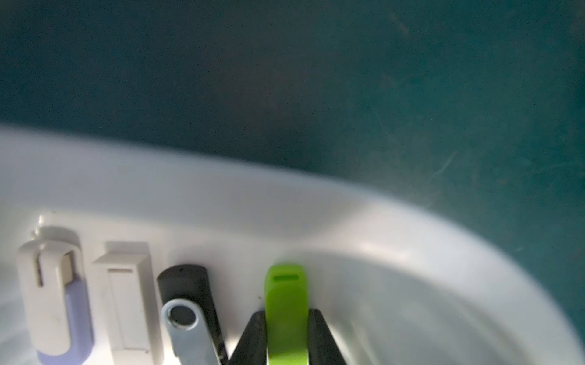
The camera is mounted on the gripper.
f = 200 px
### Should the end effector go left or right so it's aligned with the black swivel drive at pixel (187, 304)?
left

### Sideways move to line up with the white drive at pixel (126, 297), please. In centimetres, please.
left by 7.2 cm

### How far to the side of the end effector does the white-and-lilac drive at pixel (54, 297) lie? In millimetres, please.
left by 105 mm

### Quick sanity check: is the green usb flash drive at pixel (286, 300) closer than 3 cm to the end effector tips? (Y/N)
Y

